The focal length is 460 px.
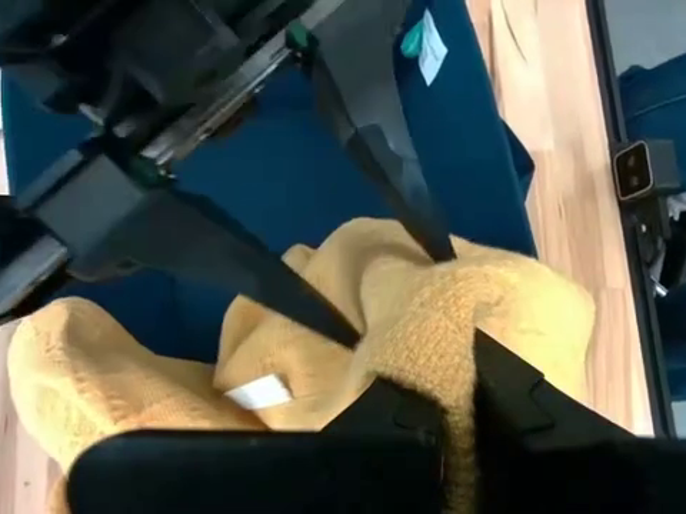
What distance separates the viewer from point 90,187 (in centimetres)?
11.3

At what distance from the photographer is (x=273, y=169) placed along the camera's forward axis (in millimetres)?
413

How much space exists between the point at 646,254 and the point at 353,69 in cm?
34.7

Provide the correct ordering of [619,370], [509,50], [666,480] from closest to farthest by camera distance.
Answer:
[666,480], [619,370], [509,50]

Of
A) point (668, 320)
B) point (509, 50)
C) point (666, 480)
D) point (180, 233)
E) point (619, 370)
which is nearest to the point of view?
point (666, 480)

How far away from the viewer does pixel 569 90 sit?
41.6 centimetres

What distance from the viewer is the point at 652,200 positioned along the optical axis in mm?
344

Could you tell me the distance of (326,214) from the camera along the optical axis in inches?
15.84

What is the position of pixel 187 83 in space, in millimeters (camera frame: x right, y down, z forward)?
(-38, -42, 117)

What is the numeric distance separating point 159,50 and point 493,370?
0.329 feet

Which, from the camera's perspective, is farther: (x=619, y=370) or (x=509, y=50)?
(x=509, y=50)

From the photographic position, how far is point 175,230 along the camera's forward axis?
0.119 meters

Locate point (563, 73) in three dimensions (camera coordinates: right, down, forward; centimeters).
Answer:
(21.0, -17.5, 42.2)

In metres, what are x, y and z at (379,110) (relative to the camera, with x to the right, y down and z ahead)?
(0.011, -0.042, 0.132)

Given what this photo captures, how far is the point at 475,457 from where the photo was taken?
7.1cm

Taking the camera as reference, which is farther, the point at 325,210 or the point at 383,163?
the point at 325,210

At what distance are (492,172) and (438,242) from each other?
0.160m

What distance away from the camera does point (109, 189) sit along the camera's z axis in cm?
11.3

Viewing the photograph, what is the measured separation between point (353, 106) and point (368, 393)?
0.088 m

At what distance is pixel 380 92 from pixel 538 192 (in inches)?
11.96

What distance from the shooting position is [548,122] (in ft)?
1.339

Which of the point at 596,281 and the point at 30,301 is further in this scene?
the point at 596,281
